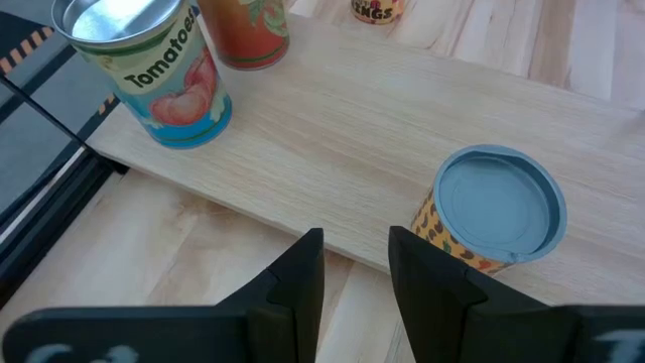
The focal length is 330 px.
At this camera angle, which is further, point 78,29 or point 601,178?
point 601,178

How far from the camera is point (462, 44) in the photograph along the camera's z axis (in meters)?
0.354

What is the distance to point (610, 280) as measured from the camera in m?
0.199

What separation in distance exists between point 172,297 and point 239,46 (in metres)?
0.200

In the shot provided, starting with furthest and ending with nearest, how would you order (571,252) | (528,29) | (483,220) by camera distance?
1. (528,29)
2. (571,252)
3. (483,220)

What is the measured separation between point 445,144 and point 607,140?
0.123 meters

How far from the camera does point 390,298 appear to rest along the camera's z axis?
0.239 meters

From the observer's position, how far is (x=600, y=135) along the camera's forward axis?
0.808ft

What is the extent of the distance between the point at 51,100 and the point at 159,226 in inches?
65.09

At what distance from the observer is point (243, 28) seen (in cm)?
24.3

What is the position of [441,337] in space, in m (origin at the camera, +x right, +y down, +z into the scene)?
(0.025, 0.032, 0.068)

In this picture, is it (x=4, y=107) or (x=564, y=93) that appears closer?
(x=564, y=93)

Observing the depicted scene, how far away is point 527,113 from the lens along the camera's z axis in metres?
0.257

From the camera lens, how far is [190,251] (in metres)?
0.257

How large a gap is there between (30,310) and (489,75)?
0.404m

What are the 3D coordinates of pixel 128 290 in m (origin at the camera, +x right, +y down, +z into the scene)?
(-0.149, 0.080, 0.244)

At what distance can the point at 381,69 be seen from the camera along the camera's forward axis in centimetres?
28.0
